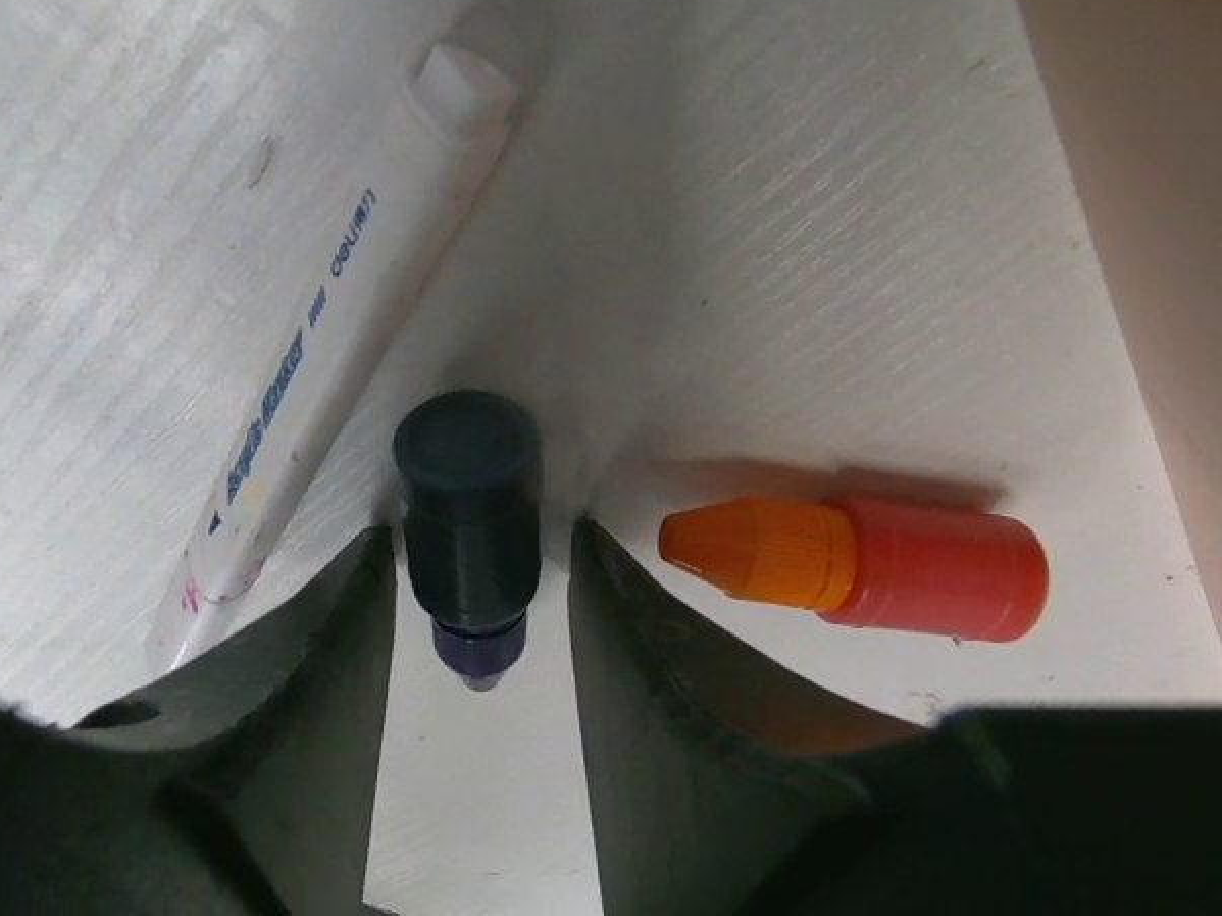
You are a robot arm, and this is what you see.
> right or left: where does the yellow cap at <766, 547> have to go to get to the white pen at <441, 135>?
Left
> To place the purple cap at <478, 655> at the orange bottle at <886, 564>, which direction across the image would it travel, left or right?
Right
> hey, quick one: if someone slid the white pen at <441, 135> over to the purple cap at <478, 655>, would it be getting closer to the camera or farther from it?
Farther
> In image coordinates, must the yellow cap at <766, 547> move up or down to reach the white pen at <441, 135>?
Up
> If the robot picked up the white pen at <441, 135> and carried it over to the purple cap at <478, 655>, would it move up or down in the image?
Down
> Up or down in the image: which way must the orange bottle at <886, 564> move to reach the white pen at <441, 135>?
Up
